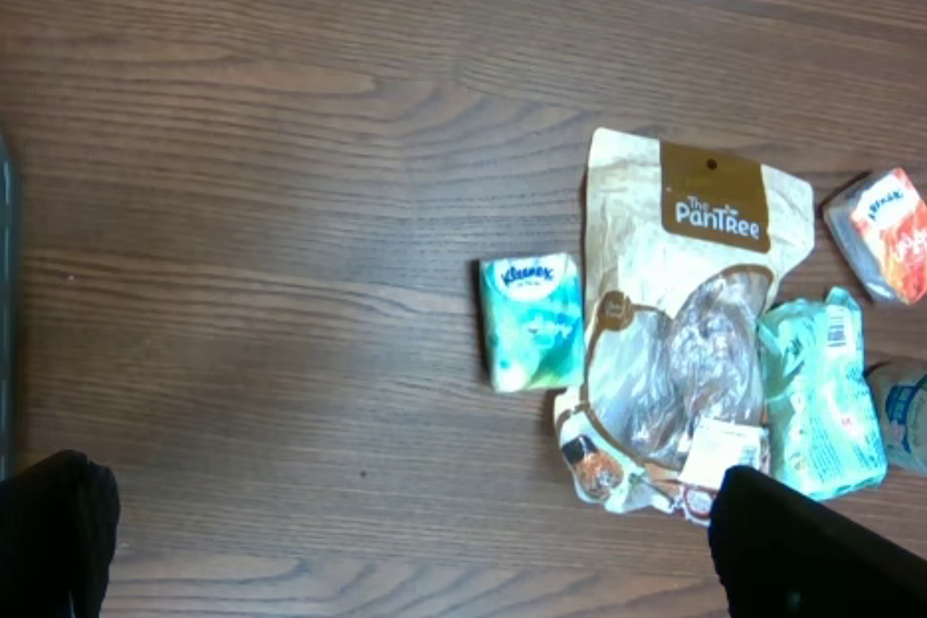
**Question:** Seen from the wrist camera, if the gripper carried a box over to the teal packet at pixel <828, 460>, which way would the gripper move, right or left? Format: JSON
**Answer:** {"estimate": "right"}

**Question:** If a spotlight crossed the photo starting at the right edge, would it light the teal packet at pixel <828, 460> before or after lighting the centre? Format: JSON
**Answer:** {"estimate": "before"}

